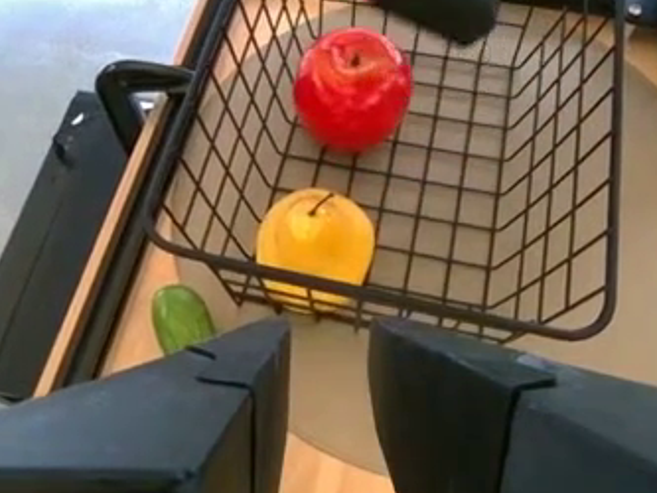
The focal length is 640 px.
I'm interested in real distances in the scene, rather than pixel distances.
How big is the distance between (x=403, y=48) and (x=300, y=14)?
0.09 metres

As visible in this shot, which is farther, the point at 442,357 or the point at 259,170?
the point at 259,170

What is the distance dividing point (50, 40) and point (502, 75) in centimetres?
144.8

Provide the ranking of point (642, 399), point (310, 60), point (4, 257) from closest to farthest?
1. point (642, 399)
2. point (310, 60)
3. point (4, 257)

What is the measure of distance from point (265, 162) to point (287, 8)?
152 mm

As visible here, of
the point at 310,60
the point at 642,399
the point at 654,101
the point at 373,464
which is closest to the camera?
the point at 642,399

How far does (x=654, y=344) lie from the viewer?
416 mm

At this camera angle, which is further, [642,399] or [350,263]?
[350,263]

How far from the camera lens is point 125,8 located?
5.404ft

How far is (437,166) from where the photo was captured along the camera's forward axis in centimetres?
47.2

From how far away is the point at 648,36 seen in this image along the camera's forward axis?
521 millimetres

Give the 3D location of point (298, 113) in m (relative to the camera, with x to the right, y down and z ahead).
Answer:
(-0.023, -0.095, 0.456)

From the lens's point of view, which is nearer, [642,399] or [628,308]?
[642,399]

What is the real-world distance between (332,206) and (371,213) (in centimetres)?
7.3

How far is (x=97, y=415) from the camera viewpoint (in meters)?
0.05

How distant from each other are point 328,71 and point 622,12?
0.579 ft

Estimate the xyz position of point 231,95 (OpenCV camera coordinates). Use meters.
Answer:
(-0.078, -0.119, 0.499)

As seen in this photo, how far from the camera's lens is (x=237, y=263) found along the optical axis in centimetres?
31.7

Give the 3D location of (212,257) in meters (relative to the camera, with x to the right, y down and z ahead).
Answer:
(-0.059, 0.005, 0.316)

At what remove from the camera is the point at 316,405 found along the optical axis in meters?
0.40

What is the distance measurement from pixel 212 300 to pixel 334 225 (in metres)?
0.10

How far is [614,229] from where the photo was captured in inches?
11.92

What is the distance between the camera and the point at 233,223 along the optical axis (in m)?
0.45
